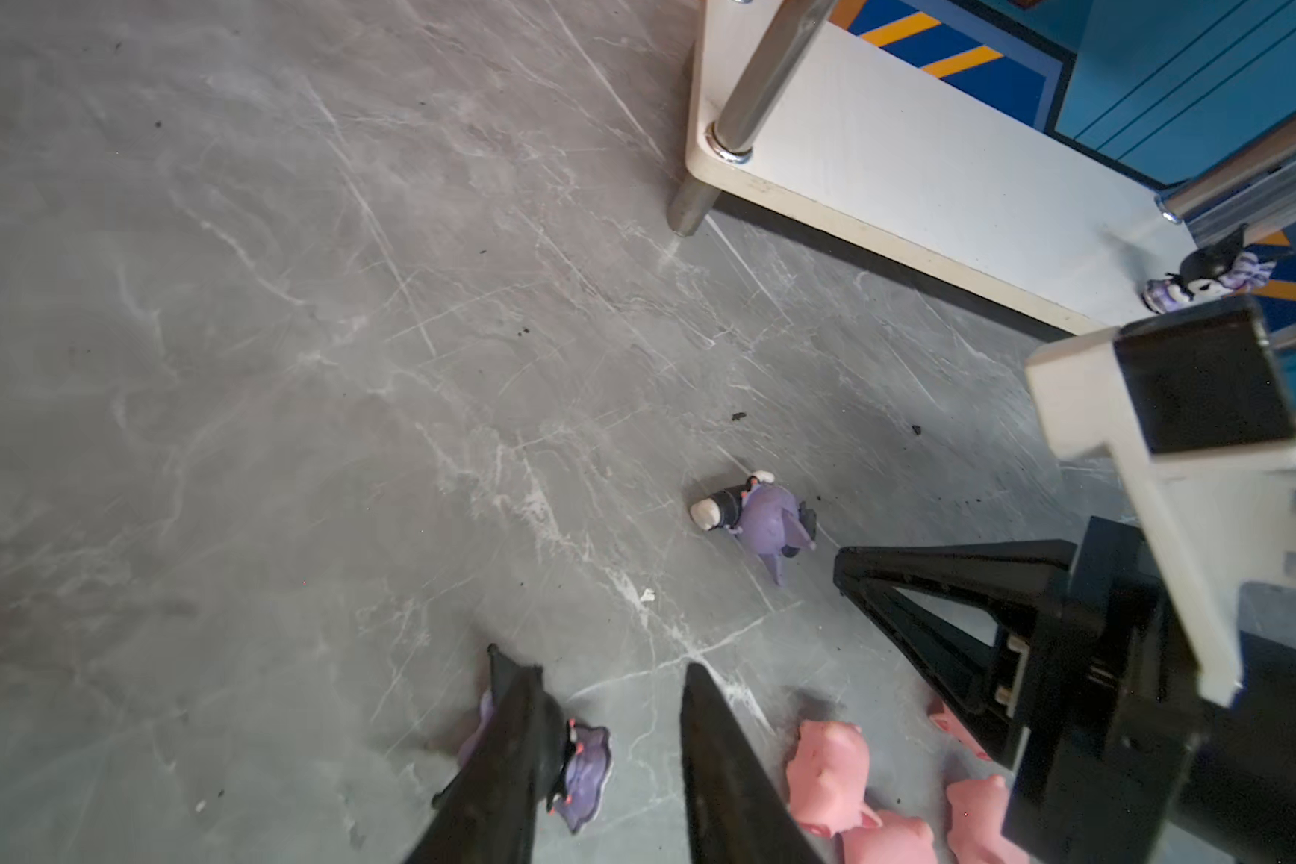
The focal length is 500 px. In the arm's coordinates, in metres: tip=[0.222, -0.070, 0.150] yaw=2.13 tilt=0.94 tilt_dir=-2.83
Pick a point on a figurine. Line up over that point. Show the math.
Figurine: pixel (826, 772)
Going straight down, the gripper lands at: (500, 674)
Error right in the picture ~ 0.139 m
Error up in the picture ~ -0.038 m
Picture right, in the arm's axes = (cos(yaw), sin(yaw)) = (cos(2.13), sin(2.13)) = (-0.531, 0.848)
Picture up, in the arm's axes = (-sin(yaw), cos(yaw)) = (-0.848, -0.531)
Move = error right * picture right + error up * picture up = 0.139 * (-0.531, 0.848) + (-0.038) * (-0.848, -0.531) = (-0.042, 0.138) m
Target = tip + move = (0.222, -0.070) + (-0.042, 0.138) = (0.180, 0.068) m
Distance to move = sqrt((-0.042)**2 + 0.138**2) = 0.144 m
Lined up before the move (within 0.02 m)? 0.144 >= 0.02, so no
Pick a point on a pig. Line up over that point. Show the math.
Pig: pixel (976, 797)
Going straight down, the gripper lands at: (500, 674)
Error right in the picture ~ 0.234 m
Error up in the picture ~ -0.054 m
Picture right, in the arm's axes = (cos(yaw), sin(yaw)) = (cos(2.13), sin(2.13)) = (-0.531, 0.848)
Picture up, in the arm's axes = (-sin(yaw), cos(yaw)) = (-0.848, -0.531)
Move = error right * picture right + error up * picture up = 0.234 * (-0.531, 0.848) + (-0.054) * (-0.848, -0.531) = (-0.078, 0.227) m
Target = tip + move = (0.222, -0.070) + (-0.078, 0.227) = (0.144, 0.157) m
Distance to move = sqrt((-0.078)**2 + 0.227**2) = 0.240 m
Lined up before the move (within 0.02 m)? 0.240 >= 0.02, so no
